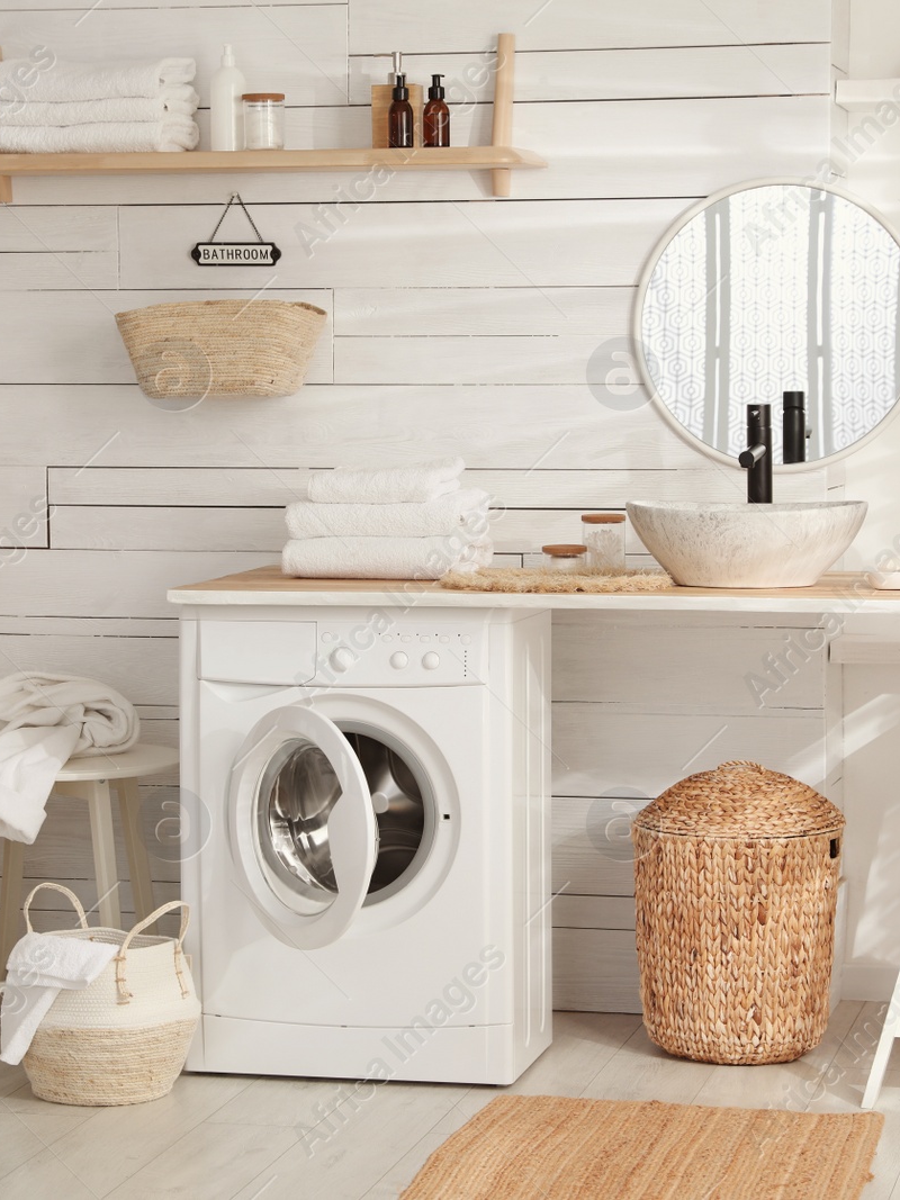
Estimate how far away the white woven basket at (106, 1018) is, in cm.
311.7
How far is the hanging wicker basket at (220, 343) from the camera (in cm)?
349.6
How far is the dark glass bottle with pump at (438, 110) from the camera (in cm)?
351.8
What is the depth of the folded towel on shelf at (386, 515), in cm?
328.3
